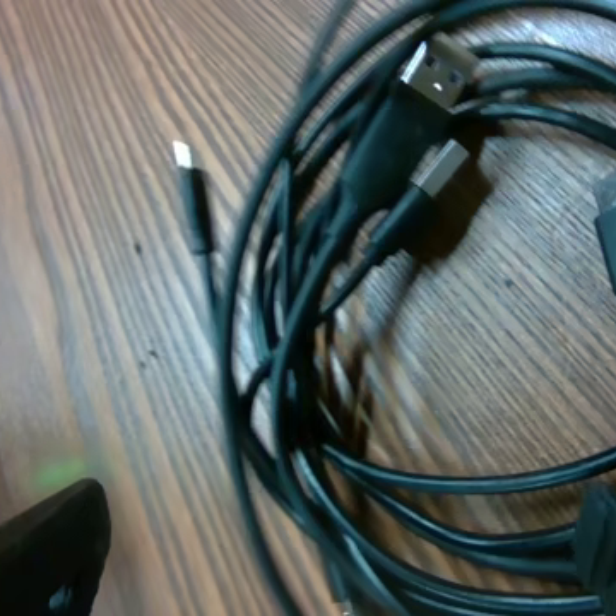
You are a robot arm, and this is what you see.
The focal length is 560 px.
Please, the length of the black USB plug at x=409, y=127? Looks like 43mm.
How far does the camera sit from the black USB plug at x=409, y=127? Approximately 122mm.
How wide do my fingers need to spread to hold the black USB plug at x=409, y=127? 14mm
